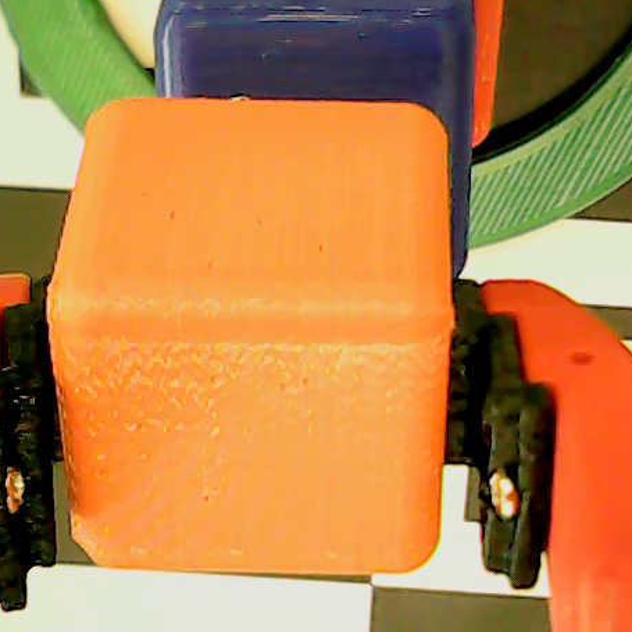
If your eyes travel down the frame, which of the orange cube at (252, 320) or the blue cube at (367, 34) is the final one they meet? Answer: the orange cube
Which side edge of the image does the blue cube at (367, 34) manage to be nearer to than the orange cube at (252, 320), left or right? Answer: right
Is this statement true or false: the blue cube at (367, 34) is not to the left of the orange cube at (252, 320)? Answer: true
